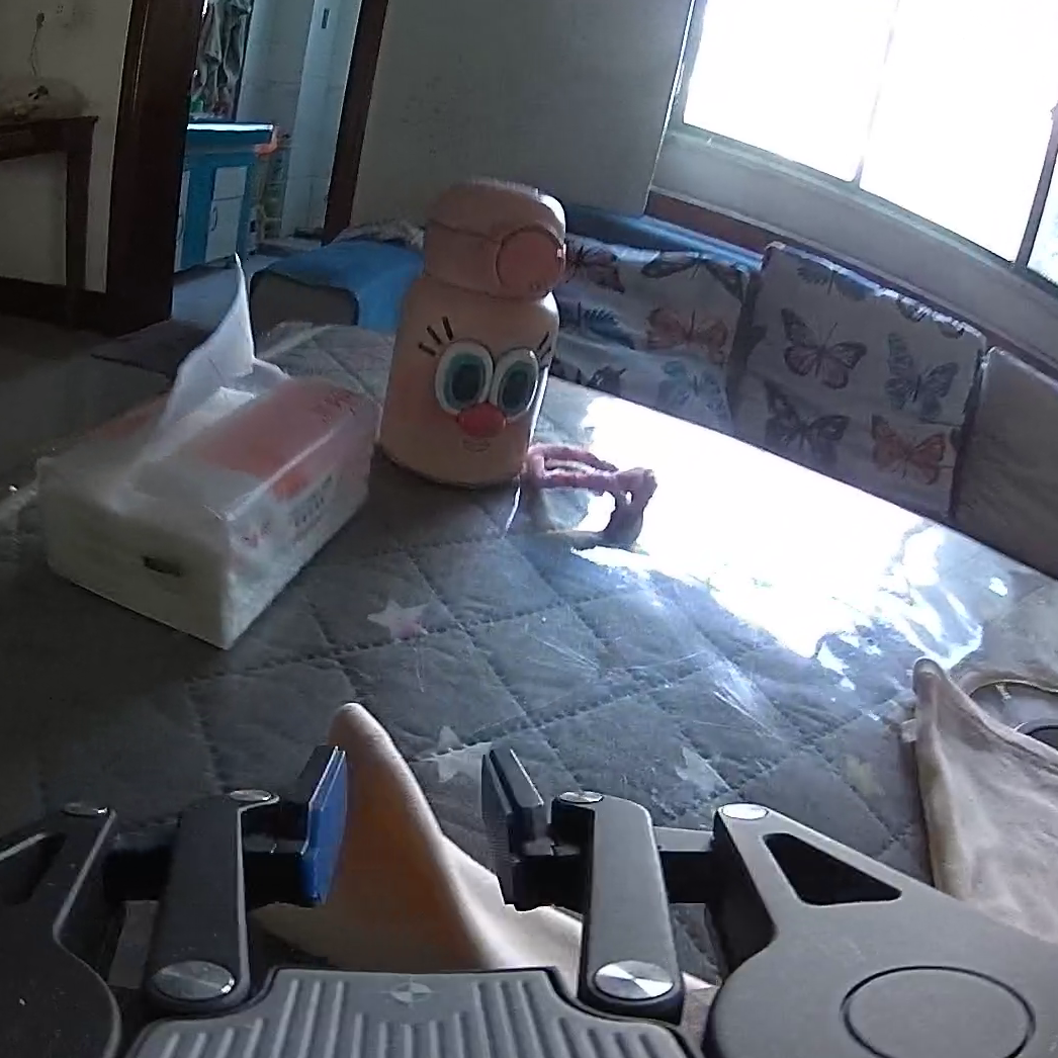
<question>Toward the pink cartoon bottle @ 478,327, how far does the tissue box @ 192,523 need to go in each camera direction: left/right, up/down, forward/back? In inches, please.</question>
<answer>Right 3.9 inches / up 4.0 inches / forward 4.1 inches.</answer>
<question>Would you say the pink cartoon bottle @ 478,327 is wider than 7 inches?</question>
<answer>No.</answer>
